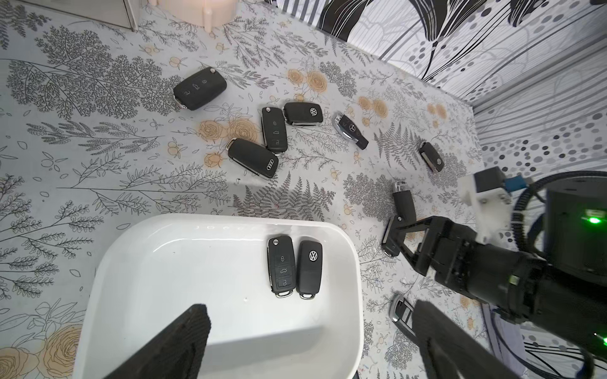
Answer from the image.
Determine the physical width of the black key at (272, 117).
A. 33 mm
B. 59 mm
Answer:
A. 33 mm
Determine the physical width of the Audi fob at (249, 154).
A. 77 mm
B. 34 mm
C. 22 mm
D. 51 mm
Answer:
B. 34 mm
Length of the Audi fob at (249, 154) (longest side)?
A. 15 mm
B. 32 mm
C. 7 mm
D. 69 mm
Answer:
D. 69 mm
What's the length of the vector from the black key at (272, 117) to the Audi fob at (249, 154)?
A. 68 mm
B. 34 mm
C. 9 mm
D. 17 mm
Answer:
A. 68 mm
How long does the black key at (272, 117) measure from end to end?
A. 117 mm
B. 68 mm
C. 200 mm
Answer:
B. 68 mm
